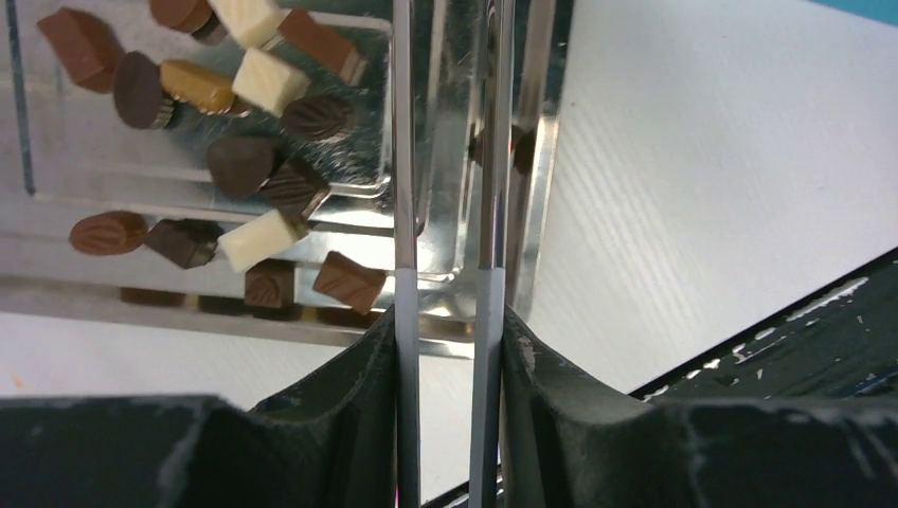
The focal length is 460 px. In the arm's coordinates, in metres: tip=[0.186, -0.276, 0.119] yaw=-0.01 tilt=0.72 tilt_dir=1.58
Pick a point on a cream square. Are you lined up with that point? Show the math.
Cream square: pixel (269, 82)
Where the gripper would land if lowered straight down: (456, 257)
Offset right in the picture ≈ -0.089 m
Offset up in the picture ≈ 0.091 m
Picture right, in the arm's axes = (cos(yaw), sin(yaw)) = (cos(-0.01), sin(-0.01)) = (1.000, -0.010)
Picture up, in the arm's axes = (-sin(yaw), cos(yaw)) = (0.010, 1.000)
Move = offset right * picture right + offset up * picture up = -0.089 * (1.000, -0.010) + 0.091 * (0.010, 1.000) = (-0.088, 0.092) m
Goal = tip + move = (0.186, -0.276) + (-0.088, 0.092) = (0.098, -0.184) m
Length of the move = sqrt((-0.088)^2 + 0.092^2) = 0.127 m
Lined up (within 0.02 m)? 0.127 >= 0.02, so no
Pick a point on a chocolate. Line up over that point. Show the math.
Chocolate: pixel (83, 39)
Where the gripper would land if lowered straight down: (456, 257)
Offset right in the picture ≈ -0.178 m
Offset up in the picture ≈ 0.112 m
Picture right, in the arm's axes = (cos(yaw), sin(yaw)) = (cos(-0.01), sin(-0.01)) = (1.000, -0.010)
Picture up, in the arm's axes = (-sin(yaw), cos(yaw)) = (0.010, 1.000)
Move = offset right * picture right + offset up * picture up = -0.178 * (1.000, -0.010) + 0.112 * (0.010, 1.000) = (-0.177, 0.114) m
Goal = tip + move = (0.186, -0.276) + (-0.177, 0.114) = (0.009, -0.162) m
Length of the move = sqrt((-0.177)^2 + 0.114^2) = 0.211 m
Lined up to begin with (within 0.02 m)? 0.211 >= 0.02, so no
